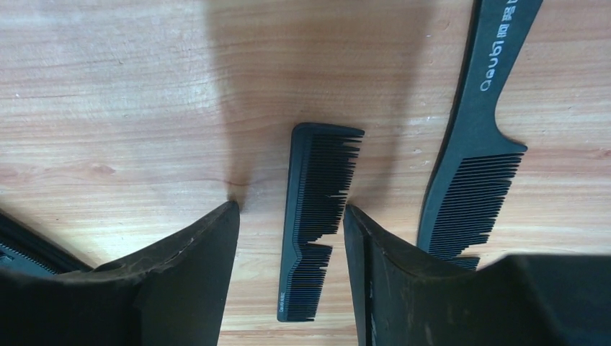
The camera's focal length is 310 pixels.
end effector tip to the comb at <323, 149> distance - 40 millimetres.
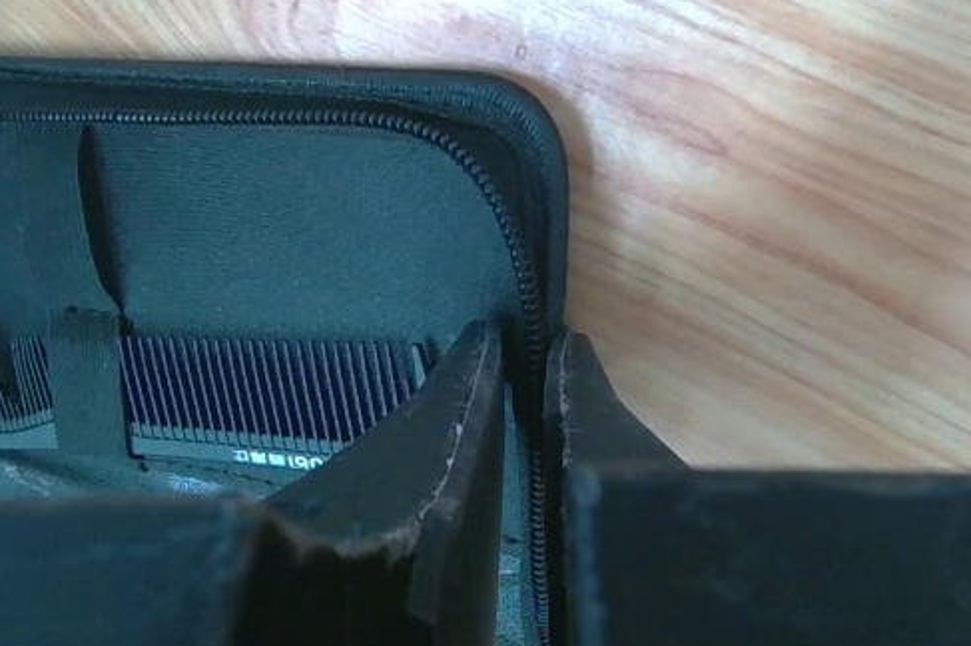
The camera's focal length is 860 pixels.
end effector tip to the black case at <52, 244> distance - 109 millimetres.
